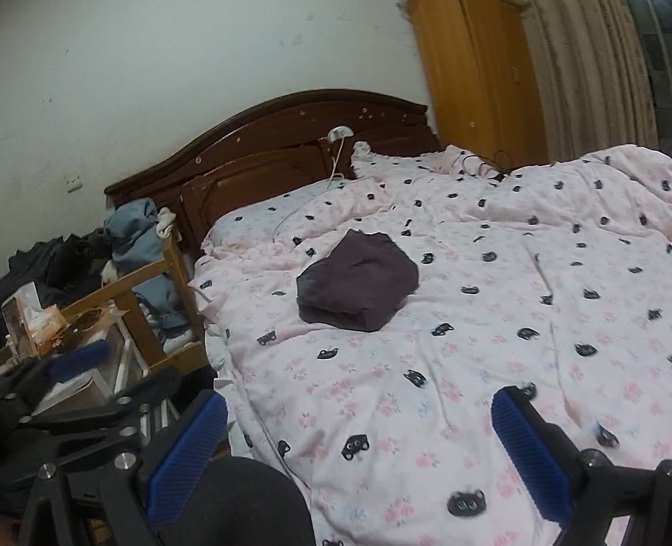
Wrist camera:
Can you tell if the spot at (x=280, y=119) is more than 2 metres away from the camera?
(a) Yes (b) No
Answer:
b
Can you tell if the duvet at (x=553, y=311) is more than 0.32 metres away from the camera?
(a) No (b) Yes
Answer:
b
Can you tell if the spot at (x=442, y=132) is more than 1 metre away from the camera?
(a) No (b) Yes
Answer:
b
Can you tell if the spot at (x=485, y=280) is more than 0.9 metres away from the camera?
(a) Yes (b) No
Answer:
b
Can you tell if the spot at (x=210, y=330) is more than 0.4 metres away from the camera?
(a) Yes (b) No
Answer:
a
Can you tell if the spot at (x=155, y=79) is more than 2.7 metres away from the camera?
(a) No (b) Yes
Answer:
a
